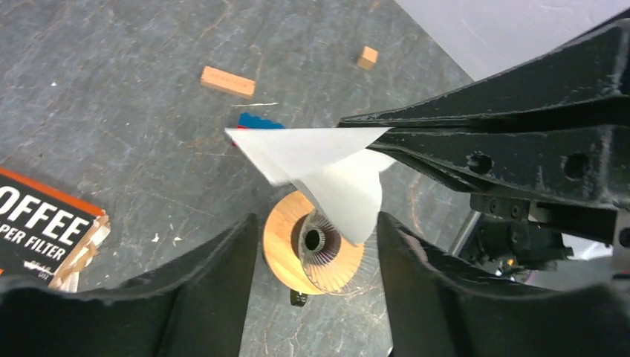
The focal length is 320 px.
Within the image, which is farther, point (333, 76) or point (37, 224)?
point (333, 76)

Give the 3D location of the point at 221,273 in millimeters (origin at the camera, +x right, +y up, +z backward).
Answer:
(-28, -27, -91)

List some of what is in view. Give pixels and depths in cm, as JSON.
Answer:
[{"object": "dripper", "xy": [325, 257], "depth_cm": 36.9}, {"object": "filter", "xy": [320, 161], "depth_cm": 13.8}]

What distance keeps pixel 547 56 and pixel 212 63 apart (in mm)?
457

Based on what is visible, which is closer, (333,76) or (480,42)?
(333,76)

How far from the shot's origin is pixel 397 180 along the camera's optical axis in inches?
21.02

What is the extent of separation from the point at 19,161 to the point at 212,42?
0.287 m

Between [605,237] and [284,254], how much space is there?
28.2cm

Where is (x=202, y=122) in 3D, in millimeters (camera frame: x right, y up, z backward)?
(-165, 80, -450)

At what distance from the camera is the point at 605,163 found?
0.281 feet

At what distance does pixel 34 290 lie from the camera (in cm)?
3.6

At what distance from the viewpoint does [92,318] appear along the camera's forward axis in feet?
0.147

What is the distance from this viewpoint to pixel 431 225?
0.535 metres

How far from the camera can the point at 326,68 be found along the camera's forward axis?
0.539 metres

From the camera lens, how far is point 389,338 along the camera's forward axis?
0.466m

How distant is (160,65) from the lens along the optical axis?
0.449m

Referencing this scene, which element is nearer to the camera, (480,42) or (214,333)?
(214,333)

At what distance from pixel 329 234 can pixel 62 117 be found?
0.360 metres
